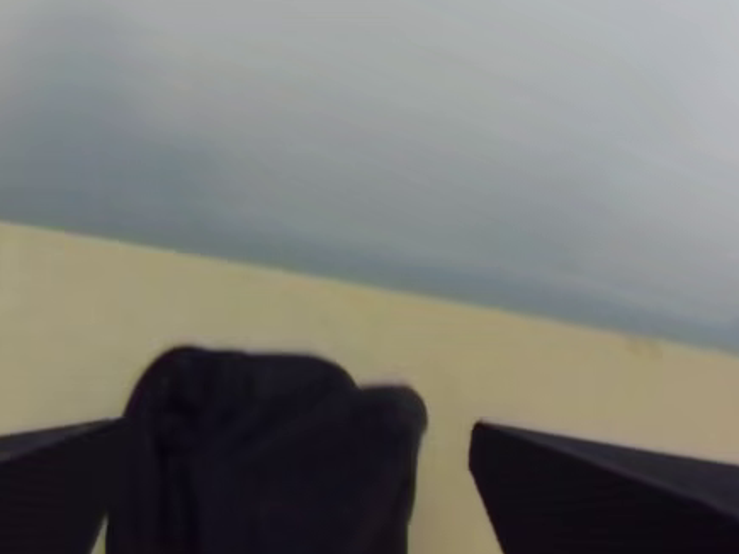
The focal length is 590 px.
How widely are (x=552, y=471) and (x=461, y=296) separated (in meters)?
0.518

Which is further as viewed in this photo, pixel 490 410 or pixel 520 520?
pixel 490 410

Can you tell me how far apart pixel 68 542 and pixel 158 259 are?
0.289m

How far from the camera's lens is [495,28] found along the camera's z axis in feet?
1.310

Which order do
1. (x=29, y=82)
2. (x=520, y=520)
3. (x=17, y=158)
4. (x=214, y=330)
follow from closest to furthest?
(x=520, y=520) < (x=214, y=330) < (x=29, y=82) < (x=17, y=158)

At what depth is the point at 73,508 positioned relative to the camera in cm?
7.9

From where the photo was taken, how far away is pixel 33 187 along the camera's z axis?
447mm

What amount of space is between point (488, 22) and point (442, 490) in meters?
0.317

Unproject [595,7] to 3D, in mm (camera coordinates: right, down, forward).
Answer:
(176, -202, 388)

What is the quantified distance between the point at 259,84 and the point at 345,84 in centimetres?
6.5

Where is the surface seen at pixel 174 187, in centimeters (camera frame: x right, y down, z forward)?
(-16.2, -7.6, 46.8)

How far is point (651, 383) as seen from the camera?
432mm

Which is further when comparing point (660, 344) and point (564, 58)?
point (660, 344)

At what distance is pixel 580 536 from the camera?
0.242 ft

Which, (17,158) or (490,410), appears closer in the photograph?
(490,410)

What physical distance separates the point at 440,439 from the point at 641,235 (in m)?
0.361

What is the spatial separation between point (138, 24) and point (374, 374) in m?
0.291

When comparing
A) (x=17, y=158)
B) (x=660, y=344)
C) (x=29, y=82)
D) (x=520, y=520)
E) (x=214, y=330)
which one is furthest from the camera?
(x=660, y=344)

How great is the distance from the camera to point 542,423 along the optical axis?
1.194ft

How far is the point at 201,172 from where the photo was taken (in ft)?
1.516

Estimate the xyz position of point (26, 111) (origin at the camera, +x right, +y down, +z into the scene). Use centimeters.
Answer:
(-27.0, -13.6, 39.7)

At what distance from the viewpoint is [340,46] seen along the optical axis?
401mm

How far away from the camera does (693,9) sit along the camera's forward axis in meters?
0.387
